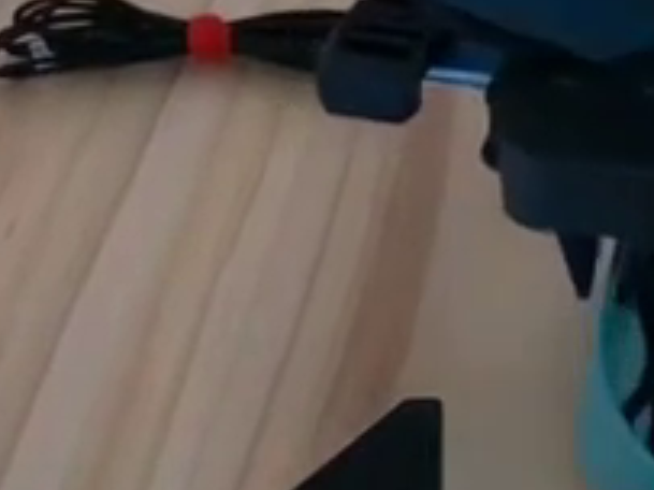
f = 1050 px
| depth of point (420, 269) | 48.3 cm |
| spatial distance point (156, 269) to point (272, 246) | 5.2 cm |
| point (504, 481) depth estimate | 43.7 cm |
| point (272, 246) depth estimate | 48.9 cm |
